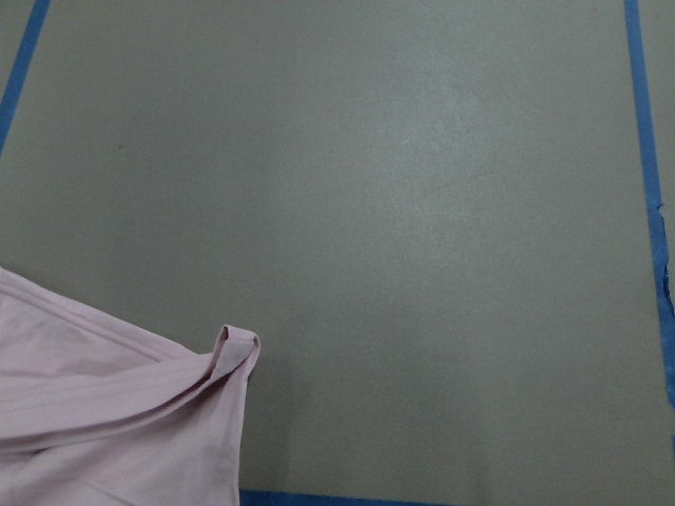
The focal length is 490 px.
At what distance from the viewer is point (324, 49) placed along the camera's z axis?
0.322 meters

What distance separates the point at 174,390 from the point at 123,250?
0.279 ft

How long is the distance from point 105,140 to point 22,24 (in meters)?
0.108

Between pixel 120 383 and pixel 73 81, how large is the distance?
0.630ft

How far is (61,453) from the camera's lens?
242 mm

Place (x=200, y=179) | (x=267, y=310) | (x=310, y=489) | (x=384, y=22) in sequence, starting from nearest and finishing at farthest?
(x=310, y=489) → (x=267, y=310) → (x=200, y=179) → (x=384, y=22)

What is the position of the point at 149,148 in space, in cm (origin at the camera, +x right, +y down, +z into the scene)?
(-11.5, -6.3, 29.6)

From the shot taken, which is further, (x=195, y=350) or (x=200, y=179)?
(x=200, y=179)

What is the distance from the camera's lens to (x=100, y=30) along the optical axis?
0.320 m

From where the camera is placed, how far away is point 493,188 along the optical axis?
29.7 cm

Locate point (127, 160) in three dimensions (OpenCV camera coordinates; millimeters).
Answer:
(-127, -55, 293)

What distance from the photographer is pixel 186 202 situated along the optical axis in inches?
11.27

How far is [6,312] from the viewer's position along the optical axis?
0.263m

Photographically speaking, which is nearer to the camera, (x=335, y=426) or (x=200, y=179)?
(x=335, y=426)

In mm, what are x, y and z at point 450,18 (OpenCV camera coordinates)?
(77, -160, 333)

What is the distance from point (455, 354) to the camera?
265 mm

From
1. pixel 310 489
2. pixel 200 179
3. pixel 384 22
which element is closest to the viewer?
pixel 310 489

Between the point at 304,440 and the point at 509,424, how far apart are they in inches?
4.24

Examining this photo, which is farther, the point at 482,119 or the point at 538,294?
the point at 482,119

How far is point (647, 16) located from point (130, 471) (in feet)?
1.420

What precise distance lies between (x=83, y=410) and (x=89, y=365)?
23 mm

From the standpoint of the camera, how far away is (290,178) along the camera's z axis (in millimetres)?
293

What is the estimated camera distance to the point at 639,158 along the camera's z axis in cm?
30.6
